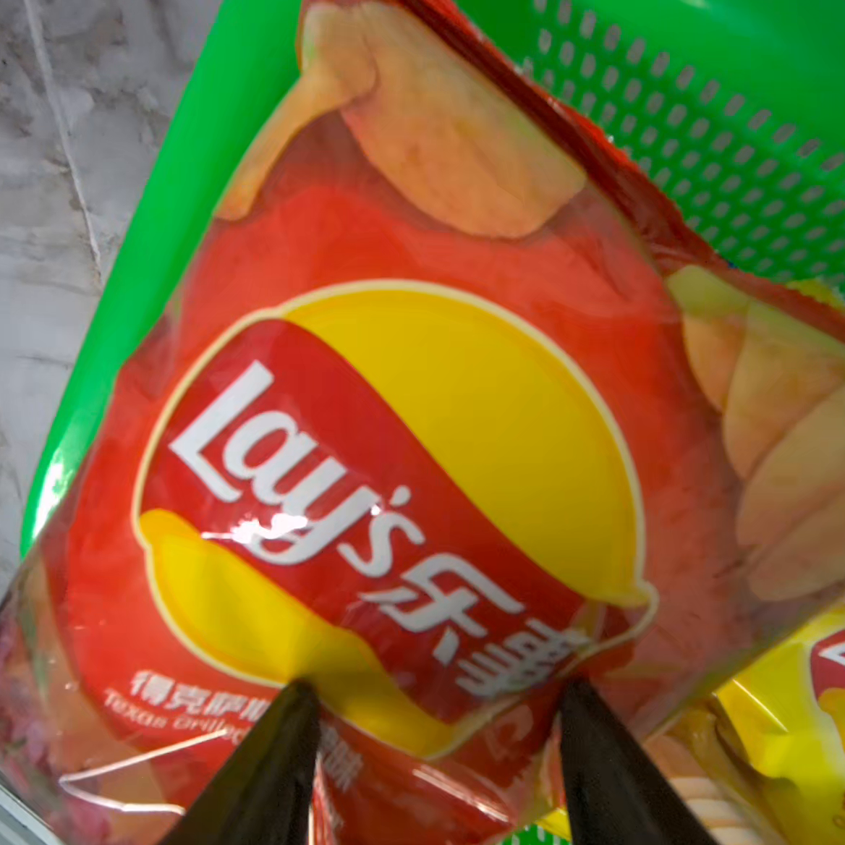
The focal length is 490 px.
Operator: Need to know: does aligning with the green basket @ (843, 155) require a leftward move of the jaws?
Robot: no
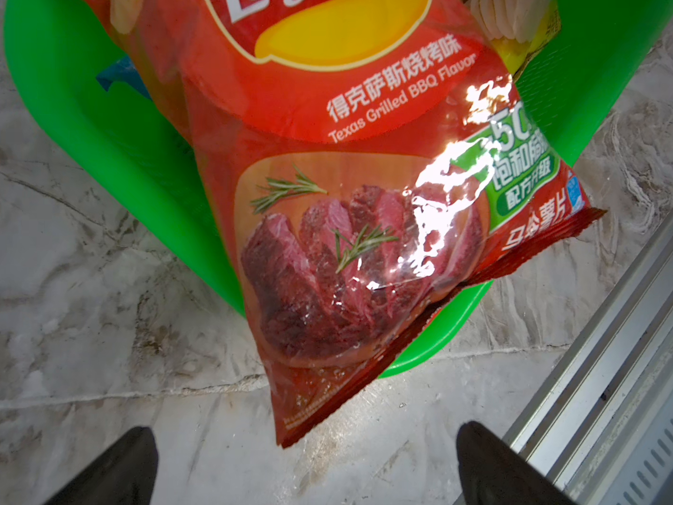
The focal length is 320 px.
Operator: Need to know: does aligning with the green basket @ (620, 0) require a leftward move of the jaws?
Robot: no
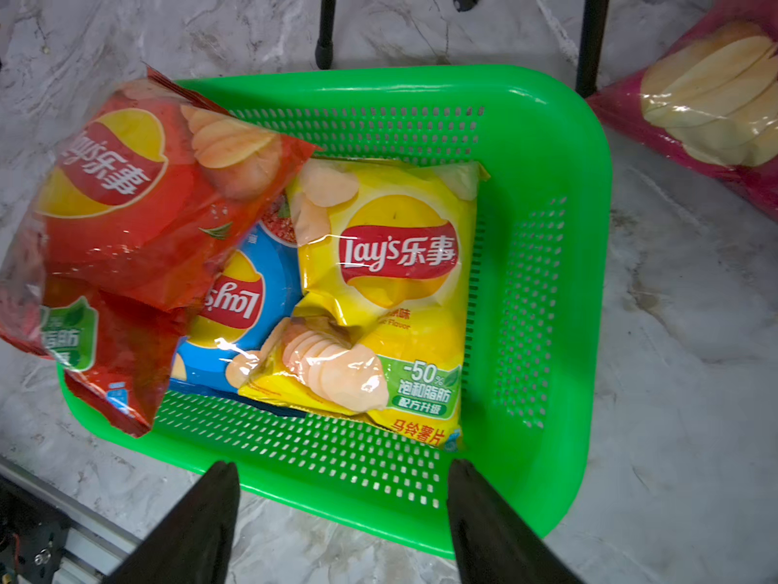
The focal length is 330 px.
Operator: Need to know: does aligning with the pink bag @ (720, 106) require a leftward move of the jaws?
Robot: no
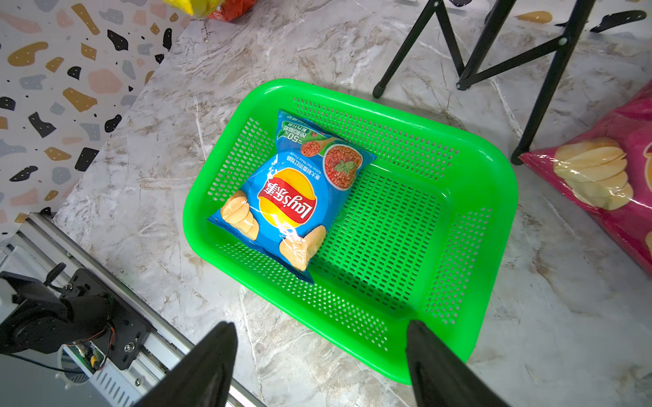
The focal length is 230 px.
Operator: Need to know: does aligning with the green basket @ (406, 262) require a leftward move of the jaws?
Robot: no
